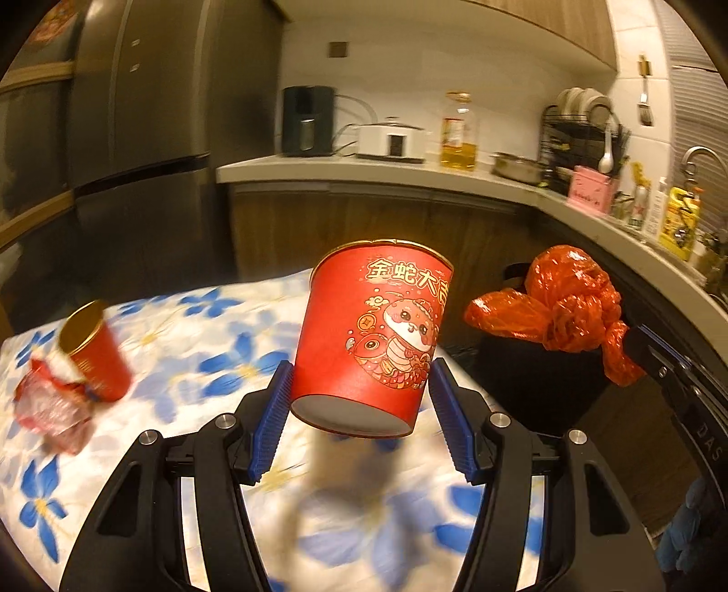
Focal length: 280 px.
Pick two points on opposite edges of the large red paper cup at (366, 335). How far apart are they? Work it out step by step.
Physical span: about 5.7 cm
Edge pixels: (303, 321), (433, 351)
Apparent span = sqrt((433 - 303)^2 + (351 - 321)^2) = 133 px
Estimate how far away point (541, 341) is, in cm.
15.0
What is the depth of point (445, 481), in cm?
17.7
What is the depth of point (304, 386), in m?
0.097
